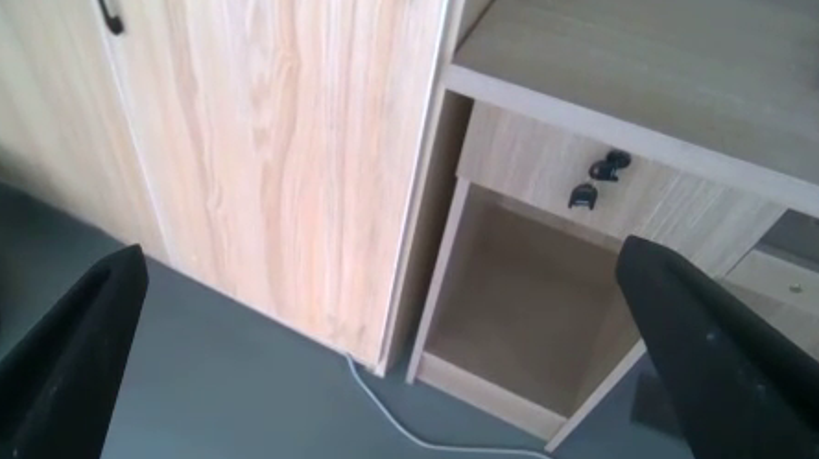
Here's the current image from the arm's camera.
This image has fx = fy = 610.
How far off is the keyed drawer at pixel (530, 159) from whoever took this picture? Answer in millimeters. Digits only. 599
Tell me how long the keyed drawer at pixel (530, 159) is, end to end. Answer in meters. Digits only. 0.287
